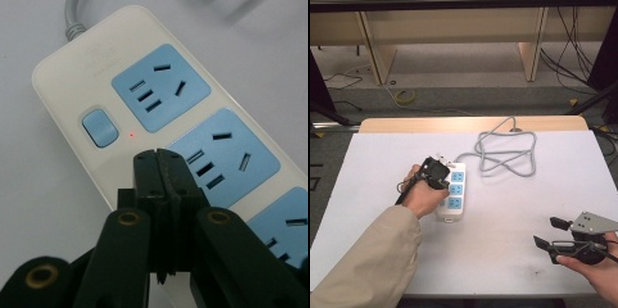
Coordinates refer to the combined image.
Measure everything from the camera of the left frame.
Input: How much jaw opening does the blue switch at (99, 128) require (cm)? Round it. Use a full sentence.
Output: Measured across, the blue switch at (99, 128) comes to 1cm.
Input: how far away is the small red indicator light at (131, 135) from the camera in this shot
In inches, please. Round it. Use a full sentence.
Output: The small red indicator light at (131, 135) appears at a camera distance of 5in.
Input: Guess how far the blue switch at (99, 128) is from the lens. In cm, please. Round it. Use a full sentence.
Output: Looking through the camera, the blue switch at (99, 128) is about 12cm away.
